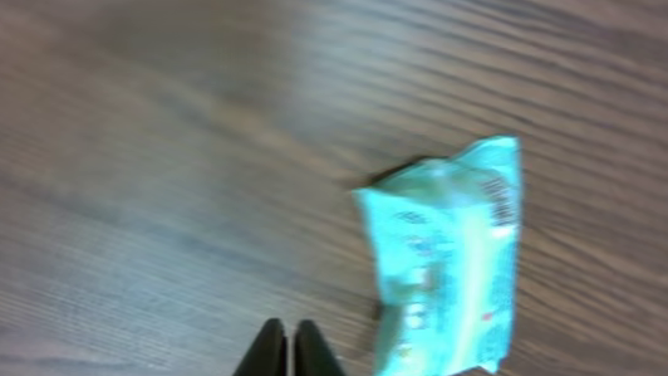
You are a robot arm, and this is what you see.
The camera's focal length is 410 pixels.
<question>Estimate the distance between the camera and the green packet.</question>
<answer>The range from the camera to the green packet is 0.192 m.</answer>
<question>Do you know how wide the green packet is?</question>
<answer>From the image, the width of the green packet is estimated at 0.070 m.</answer>
